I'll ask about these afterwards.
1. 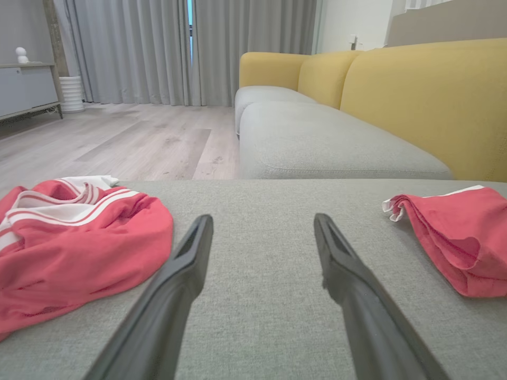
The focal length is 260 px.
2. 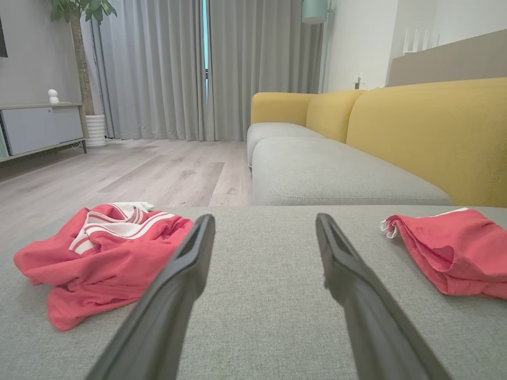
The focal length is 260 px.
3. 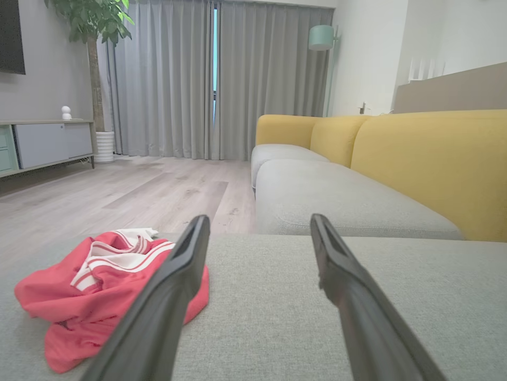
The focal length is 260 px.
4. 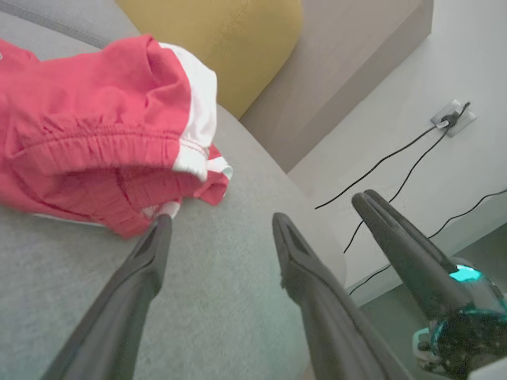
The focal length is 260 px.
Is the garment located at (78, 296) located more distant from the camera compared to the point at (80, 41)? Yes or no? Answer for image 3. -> No.
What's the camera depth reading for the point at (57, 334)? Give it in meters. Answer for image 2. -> 0.22
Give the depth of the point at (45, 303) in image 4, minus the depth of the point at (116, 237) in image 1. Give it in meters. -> -0.12
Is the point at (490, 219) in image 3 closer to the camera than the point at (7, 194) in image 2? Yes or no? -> Yes.
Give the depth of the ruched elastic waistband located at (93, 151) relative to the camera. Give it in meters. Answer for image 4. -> 0.10
